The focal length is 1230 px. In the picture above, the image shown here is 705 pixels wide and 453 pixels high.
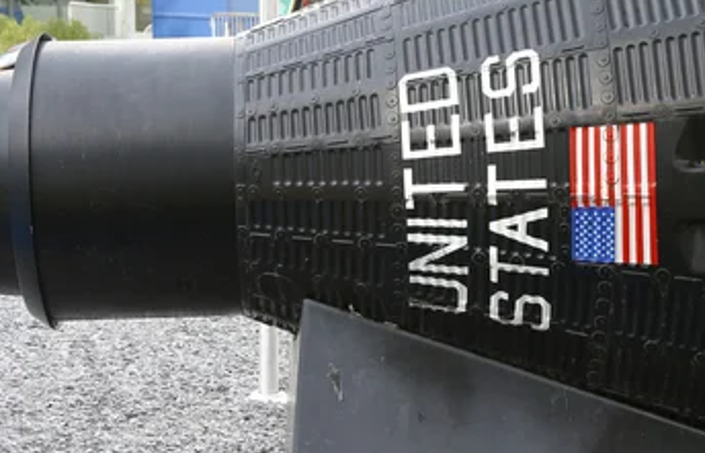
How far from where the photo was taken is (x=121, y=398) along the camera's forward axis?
15.0 feet

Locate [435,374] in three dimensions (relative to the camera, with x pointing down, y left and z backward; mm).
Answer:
(337, -189, -2806)

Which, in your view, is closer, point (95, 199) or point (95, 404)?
point (95, 199)

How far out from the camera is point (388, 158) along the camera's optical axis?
2739mm

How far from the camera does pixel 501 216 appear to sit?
8.78 ft

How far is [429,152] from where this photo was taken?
2711 mm

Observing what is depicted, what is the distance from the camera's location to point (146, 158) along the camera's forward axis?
2845 millimetres

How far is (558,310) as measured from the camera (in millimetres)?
2708

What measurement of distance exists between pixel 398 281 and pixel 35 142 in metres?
0.90

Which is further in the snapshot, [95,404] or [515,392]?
[95,404]

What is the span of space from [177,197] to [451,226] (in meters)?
0.64

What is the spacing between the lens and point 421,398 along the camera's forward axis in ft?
9.21

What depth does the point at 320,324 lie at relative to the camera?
282 centimetres

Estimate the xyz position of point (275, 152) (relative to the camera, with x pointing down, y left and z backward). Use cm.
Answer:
(-17, 18, -282)

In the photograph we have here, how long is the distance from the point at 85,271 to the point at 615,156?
1.26 meters

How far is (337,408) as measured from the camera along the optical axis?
9.24 ft

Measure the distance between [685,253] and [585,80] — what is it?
424 millimetres

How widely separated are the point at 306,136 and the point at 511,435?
2.72 ft

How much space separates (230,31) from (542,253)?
49.6ft

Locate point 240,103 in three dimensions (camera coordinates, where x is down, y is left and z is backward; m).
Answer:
(-0.29, 0.26, -2.87)
